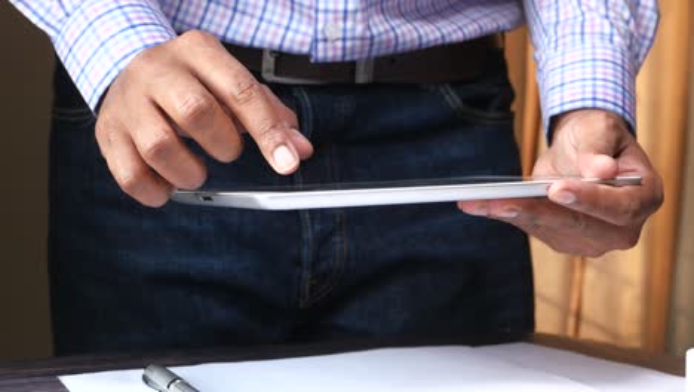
> What distance is there between the tablet seen at 380,190 and the blue jeans seen at 294,250? [centimetres] Answer in JSON.
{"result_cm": 25.5}
> Straight-line distance, the leather belt seen at 377,67 to the shirt cuff seen at 587,82? [centimetres] Answer in JSON.
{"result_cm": 14.5}
> How far does the tablet extend at its longest? [centimetres] Answer in JSON.
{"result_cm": 24.7}
> how big is the belt buckle lengthwise
[centimetres] Answer in JSON.
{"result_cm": 7.7}
> In terms of distance to the camera, which is greater: the blue jeans or the tablet? Answer in JSON.
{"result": "blue jeans"}
